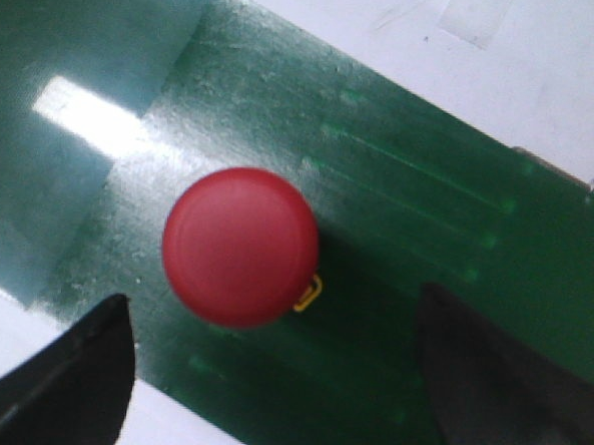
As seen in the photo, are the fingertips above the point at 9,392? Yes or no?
Yes.
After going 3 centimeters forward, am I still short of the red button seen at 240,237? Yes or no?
No
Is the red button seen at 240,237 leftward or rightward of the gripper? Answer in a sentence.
To bring the tool in line with the red button seen at 240,237, nudge it left.
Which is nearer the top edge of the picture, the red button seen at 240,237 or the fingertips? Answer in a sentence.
The red button seen at 240,237 is nearer the top of the picture than the fingertips.
